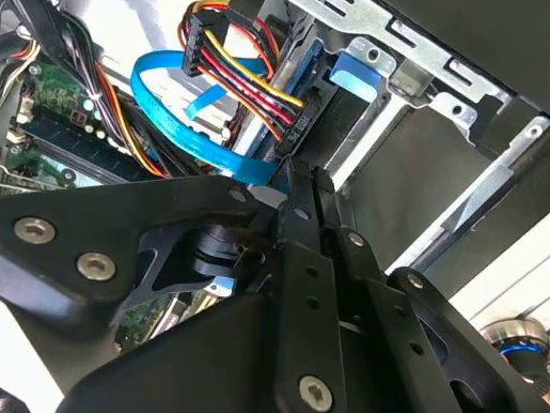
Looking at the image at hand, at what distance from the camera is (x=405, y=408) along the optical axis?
7.5 centimetres

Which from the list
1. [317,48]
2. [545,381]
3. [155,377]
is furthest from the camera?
[545,381]

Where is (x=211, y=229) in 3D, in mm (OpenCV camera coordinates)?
(-16, 6, 109)

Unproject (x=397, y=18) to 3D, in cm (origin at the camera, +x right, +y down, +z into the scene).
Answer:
(3.6, -5.5, 12.3)

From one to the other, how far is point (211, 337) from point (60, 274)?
0.028m

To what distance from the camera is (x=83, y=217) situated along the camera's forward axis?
0.082 meters

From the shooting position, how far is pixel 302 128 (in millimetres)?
158

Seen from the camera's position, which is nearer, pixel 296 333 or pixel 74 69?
pixel 296 333

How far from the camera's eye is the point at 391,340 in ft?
0.282

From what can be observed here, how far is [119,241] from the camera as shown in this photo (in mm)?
81

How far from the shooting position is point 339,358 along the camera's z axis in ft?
0.245

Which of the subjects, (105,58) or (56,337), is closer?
(56,337)

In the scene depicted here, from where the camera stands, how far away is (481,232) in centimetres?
15.5

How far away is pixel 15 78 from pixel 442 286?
1.014 feet

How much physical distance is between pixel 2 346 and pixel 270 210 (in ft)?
0.238

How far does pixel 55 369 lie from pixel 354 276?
73 millimetres

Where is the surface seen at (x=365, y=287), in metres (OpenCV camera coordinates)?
(0.022, 0.020, 0.102)

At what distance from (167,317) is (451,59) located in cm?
26.8

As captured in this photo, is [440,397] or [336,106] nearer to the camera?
[440,397]

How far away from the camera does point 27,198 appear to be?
7.9 centimetres

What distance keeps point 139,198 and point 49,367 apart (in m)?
0.041

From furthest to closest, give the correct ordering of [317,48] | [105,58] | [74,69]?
[105,58] > [74,69] > [317,48]

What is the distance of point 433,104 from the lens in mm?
147
